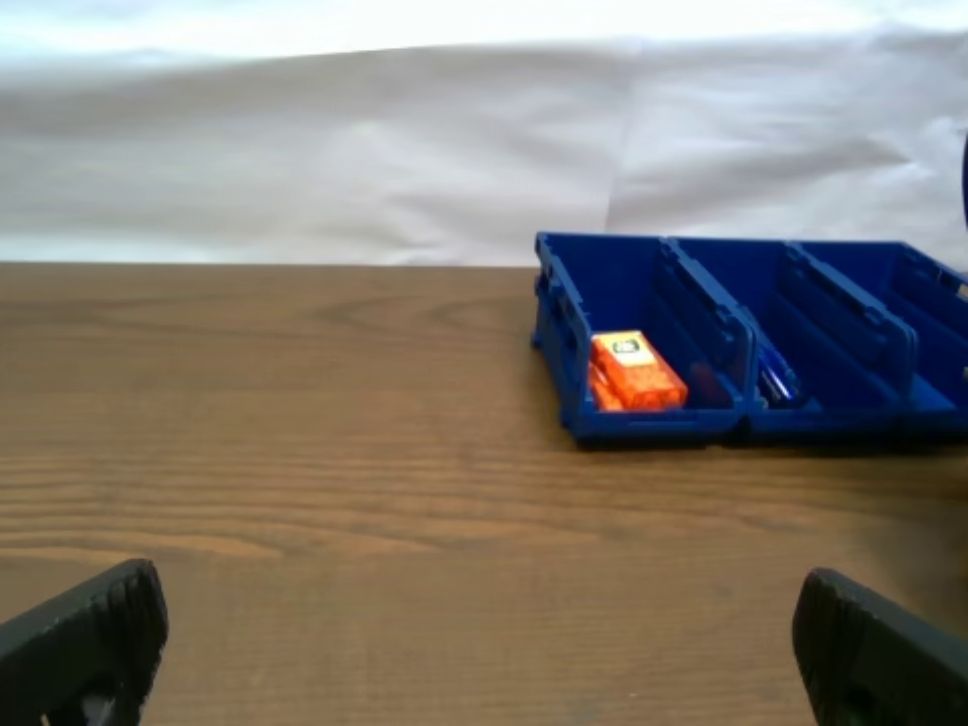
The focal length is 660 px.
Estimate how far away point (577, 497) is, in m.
0.36
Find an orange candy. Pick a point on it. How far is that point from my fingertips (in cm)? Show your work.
Where the fingertips would meet: pixel (467, 606), depth ≈ 9.6 cm
Orange candy: pixel (636, 374), depth ≈ 39.1 cm
Forward = object depth − fingertip depth = 39.1 − 9.6 = 29.5 cm
Right of the fingertips ≈ 10.2 cm
Down from the fingertips ≈ -3.0 cm
Straight-line distance = √(forward² + right² + down²) = √(29.5² + 10.2² + (-3.0)²) = 31.4 cm
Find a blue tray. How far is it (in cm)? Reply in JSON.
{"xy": [884, 412], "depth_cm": 38.9}
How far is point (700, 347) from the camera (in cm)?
41.4
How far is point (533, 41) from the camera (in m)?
0.52
